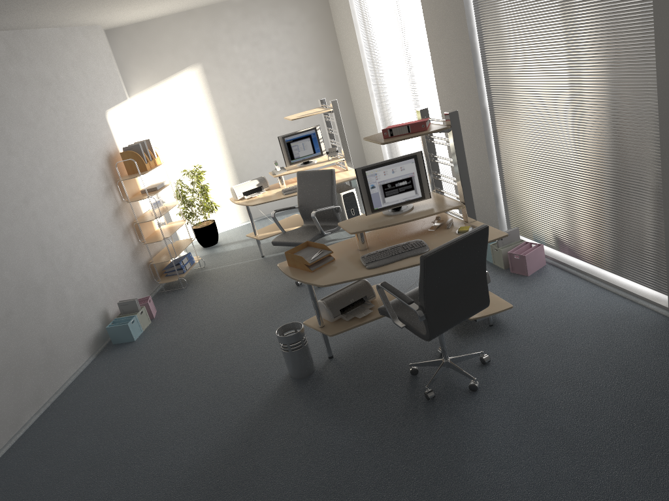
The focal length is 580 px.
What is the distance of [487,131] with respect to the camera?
535 centimetres

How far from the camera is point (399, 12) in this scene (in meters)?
6.31

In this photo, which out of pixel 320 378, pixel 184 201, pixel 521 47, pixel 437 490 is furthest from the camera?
pixel 184 201

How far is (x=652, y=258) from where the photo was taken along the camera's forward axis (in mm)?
3959

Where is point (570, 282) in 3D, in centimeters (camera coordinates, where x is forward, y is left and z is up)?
(462, -188, -25)

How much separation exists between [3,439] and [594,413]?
13.7 feet

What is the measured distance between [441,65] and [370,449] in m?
3.86

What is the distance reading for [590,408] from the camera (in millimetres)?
3258

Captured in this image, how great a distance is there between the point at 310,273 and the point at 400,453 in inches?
56.1

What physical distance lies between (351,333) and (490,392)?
1420 millimetres

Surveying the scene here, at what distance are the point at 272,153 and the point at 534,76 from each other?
465 cm

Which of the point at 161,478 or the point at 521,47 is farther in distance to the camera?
the point at 521,47

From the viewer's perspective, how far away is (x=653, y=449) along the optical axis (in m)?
2.88

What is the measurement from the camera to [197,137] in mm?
8069

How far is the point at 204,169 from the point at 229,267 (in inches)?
76.1

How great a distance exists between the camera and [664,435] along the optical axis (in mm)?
2945

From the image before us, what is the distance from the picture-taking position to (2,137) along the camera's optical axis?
491 centimetres

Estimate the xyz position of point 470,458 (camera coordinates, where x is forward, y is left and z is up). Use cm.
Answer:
(313, -74, -112)

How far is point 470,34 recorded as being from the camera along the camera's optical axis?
16.6 feet

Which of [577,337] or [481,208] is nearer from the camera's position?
[577,337]

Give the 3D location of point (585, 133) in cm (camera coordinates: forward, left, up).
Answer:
(418, -181, 85)

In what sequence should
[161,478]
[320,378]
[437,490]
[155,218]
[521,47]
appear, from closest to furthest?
[437,490] < [161,478] < [320,378] < [521,47] < [155,218]

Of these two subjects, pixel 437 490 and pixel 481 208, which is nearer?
pixel 437 490
